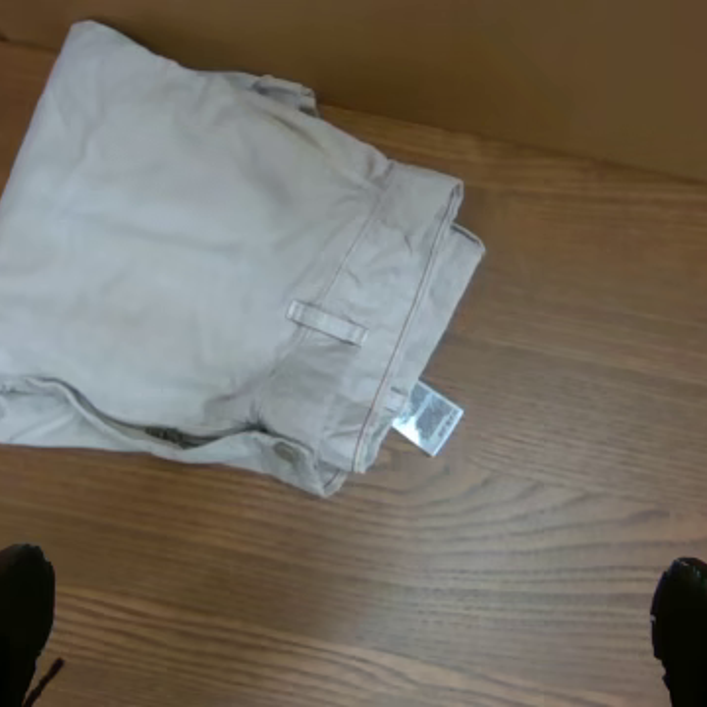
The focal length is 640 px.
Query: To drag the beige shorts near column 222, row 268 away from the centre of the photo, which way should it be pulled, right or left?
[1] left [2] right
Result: 1
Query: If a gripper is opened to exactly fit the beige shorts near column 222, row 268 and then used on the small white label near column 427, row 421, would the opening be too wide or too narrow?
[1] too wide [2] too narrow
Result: 1
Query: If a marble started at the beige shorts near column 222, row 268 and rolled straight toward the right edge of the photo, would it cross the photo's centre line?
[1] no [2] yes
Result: 2
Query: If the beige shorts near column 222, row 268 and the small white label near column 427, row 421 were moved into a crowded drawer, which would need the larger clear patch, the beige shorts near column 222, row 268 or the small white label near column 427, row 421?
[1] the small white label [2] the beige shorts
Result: 2
